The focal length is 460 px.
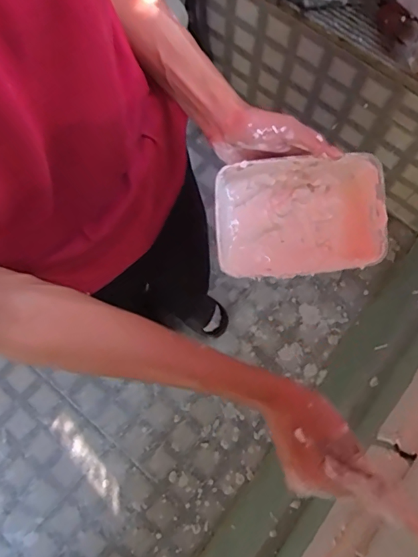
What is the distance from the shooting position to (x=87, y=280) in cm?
50.5

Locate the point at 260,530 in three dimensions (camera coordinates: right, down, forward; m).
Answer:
(0.143, 0.695, 1.242)

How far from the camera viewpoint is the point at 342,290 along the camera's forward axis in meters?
1.480

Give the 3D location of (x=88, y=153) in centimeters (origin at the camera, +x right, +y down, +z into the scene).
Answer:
(-9.7, -10.1, 37.3)

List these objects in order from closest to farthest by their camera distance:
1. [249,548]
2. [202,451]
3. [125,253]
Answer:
[125,253] < [249,548] < [202,451]

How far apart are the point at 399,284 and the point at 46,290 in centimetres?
130.3

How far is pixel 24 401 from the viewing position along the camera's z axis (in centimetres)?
140.0

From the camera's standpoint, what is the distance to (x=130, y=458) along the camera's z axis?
53.86 inches

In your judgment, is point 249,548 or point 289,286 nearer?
point 249,548

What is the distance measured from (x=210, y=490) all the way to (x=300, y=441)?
3.462ft

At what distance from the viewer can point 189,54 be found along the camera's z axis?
1.427 feet

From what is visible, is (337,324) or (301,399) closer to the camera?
(301,399)

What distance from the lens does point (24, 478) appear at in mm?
1354

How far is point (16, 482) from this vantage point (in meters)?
1.355

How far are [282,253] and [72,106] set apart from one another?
0.264 metres

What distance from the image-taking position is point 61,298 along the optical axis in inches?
15.86

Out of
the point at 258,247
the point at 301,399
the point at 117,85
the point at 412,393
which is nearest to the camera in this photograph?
the point at 117,85

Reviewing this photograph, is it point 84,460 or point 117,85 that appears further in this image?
point 84,460

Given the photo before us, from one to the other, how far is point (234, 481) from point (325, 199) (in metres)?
1.084

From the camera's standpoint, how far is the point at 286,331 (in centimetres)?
145.8

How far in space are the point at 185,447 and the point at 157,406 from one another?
0.490ft

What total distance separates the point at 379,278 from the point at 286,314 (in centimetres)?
32.8

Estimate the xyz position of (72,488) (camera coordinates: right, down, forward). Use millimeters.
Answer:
(-402, 618, 1344)
